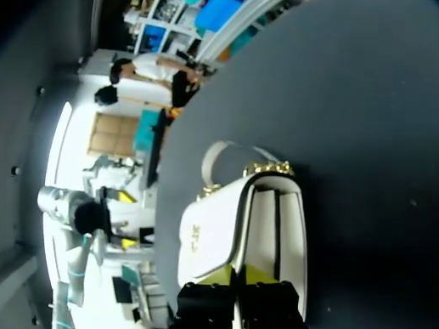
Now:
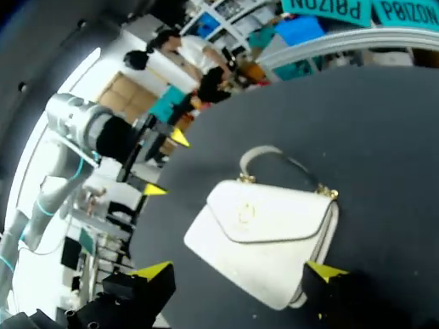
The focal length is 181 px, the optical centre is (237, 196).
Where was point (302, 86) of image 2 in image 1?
[220, 80]
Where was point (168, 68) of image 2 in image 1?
[139, 88]
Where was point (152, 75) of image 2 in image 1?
[127, 102]
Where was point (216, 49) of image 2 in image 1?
[170, 56]
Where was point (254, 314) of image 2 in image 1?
hidden
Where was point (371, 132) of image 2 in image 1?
[272, 117]
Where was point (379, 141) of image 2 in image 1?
[280, 128]
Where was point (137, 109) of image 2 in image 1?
[128, 137]
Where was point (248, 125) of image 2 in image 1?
[190, 143]
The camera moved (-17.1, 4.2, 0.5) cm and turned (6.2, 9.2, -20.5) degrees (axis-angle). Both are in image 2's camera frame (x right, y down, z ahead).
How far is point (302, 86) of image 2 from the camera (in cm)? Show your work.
In image 1: (220, 80)
Lens distortion: too large to triangulate
Estimated depth ≈ 36.9 cm
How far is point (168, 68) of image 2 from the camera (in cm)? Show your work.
In image 1: (139, 88)
Lens distortion: too large to triangulate
Estimated depth ≈ 266.7 cm
